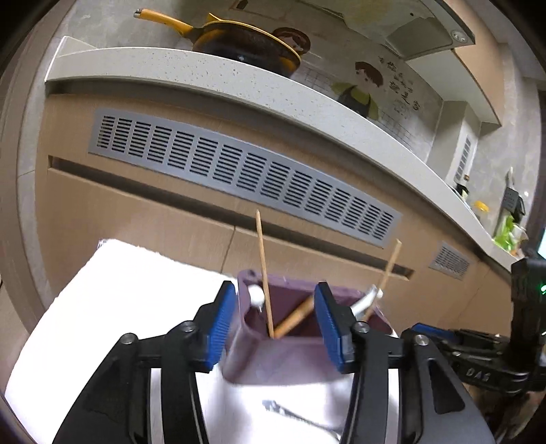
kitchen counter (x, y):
(204, 73)
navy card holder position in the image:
no navy card holder in view
